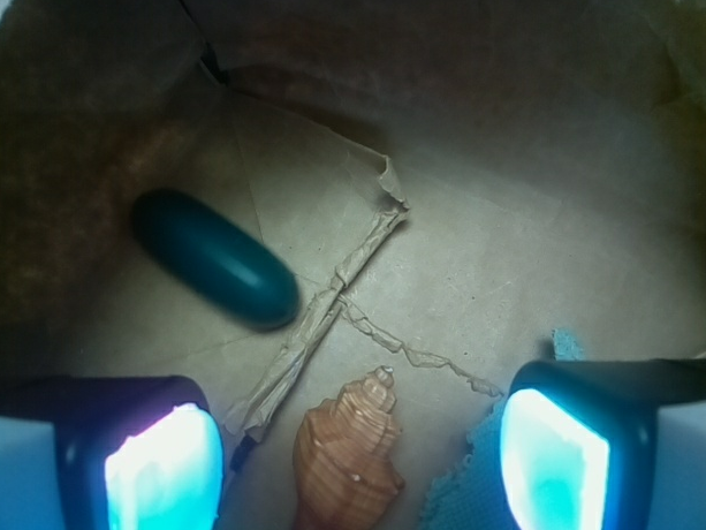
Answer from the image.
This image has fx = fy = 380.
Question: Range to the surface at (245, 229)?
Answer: approximately 13.9 centimetres

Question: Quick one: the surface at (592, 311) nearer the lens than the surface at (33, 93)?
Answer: no

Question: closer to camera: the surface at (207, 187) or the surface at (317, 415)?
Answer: the surface at (317, 415)

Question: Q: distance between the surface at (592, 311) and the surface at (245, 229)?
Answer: approximately 12.4 centimetres

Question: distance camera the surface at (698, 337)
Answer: approximately 11.9 centimetres

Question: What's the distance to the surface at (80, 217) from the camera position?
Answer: approximately 13.4 centimetres

